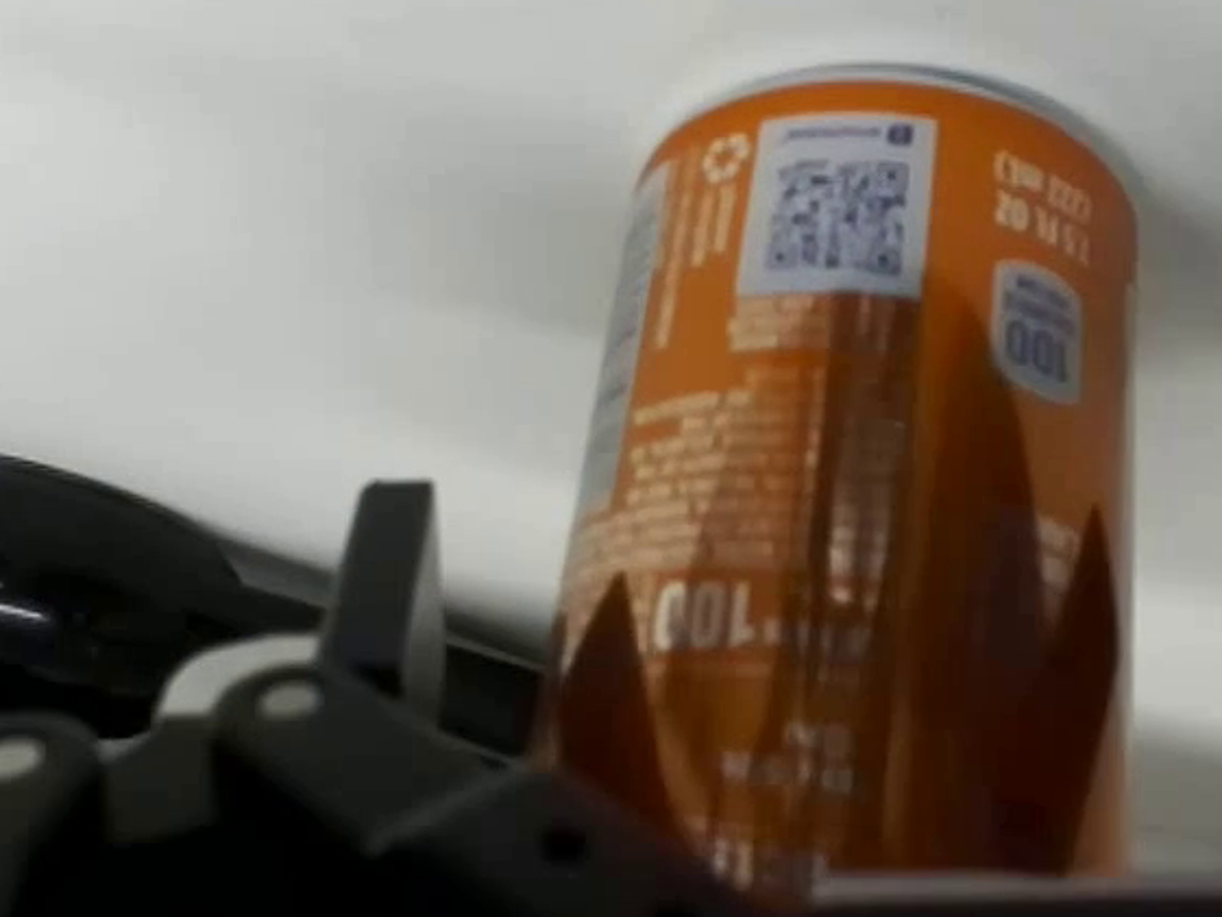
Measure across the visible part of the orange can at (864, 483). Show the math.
Physical size ~ 5.4 cm
Endpoints: (583, 471), (1127, 495)
Size in pixels = sqrt((1127 - 583)**2 + (495 - 471)**2) = 545 px
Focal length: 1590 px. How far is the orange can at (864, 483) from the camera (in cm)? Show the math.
Distance from the camera = focal length * physical size / size in pixels = 1590 * 5.4 / 545 = 15.8 cm
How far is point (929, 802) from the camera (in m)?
0.135
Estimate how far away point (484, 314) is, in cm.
22.8
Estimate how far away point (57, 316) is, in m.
0.252
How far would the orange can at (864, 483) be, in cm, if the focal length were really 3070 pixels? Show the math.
Distance from the camera = focal length * physical size / size in pixels = 3070 * 5.4 / 545 = 30.4 cm
